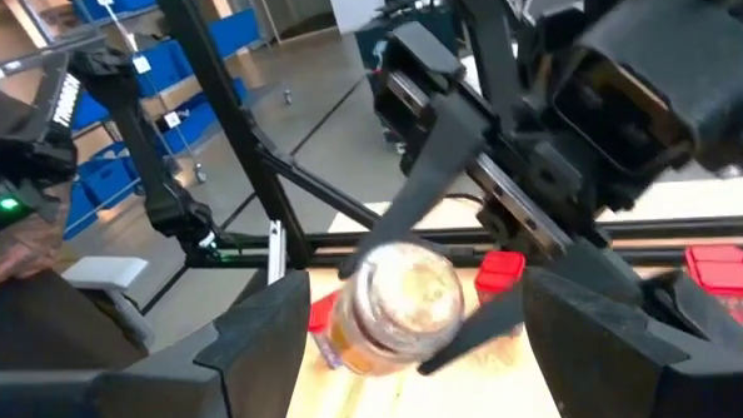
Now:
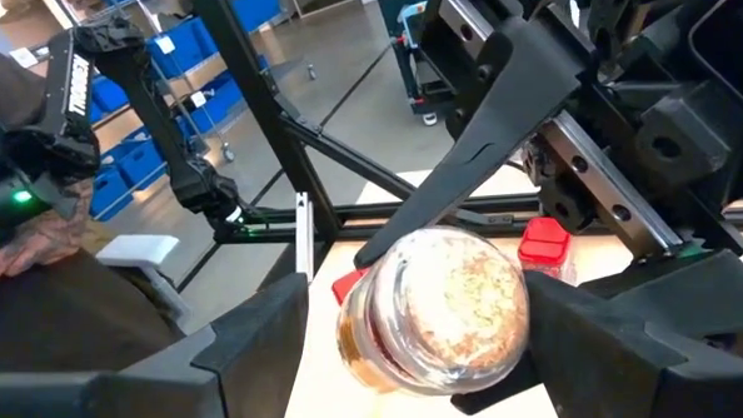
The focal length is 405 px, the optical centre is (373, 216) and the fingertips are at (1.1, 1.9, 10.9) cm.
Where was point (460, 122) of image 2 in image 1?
[408, 165]
